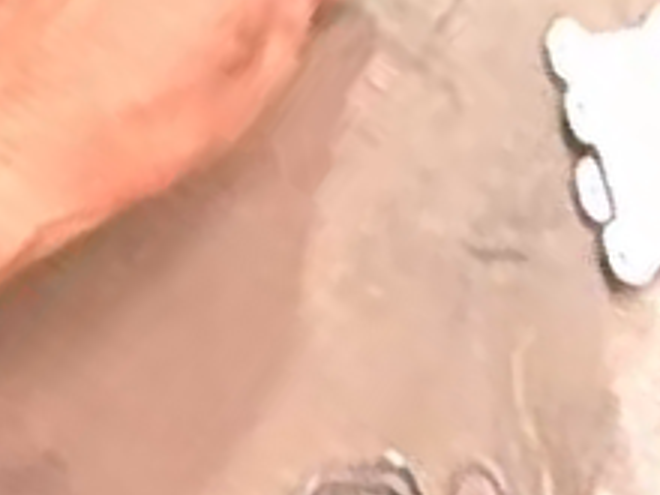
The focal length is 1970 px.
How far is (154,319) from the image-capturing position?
1.575 feet

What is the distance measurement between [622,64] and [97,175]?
0.145 m

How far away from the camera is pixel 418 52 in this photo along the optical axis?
0.494 m

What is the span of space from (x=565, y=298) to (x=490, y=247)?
0.073ft

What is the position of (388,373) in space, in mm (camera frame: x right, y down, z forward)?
(14, 30, 469)

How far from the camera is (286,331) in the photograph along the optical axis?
1.560 ft

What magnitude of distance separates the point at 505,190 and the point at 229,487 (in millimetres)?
98

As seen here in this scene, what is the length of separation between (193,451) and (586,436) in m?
0.093

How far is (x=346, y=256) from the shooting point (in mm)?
480

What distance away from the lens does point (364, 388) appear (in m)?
0.468

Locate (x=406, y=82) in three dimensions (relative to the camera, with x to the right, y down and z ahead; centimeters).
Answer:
(1.9, -4.1, 49.2)

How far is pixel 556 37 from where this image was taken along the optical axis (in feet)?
1.613

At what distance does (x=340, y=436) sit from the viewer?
1.524 ft

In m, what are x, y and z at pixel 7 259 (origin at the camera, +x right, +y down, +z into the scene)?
(-0.065, 0.003, 0.404)

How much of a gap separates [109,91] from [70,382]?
91 mm

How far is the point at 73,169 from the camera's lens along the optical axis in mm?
410

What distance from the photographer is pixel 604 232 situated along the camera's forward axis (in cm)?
47.3
